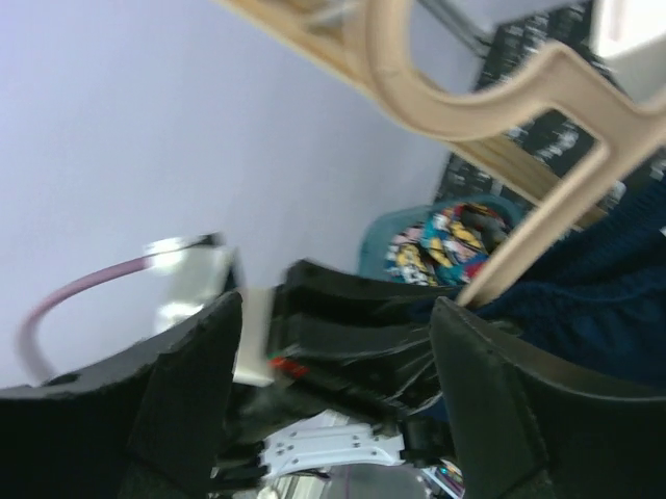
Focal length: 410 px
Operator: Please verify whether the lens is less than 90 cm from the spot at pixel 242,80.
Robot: Yes.
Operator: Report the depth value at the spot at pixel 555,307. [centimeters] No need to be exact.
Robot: 20 cm.
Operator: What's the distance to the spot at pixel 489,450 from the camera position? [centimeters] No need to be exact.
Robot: 9 cm.
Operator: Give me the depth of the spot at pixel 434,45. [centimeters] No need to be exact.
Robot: 87 cm.
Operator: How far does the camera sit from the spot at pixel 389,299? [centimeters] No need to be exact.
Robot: 23 cm.
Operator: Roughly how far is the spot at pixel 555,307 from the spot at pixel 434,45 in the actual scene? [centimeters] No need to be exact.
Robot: 83 cm.
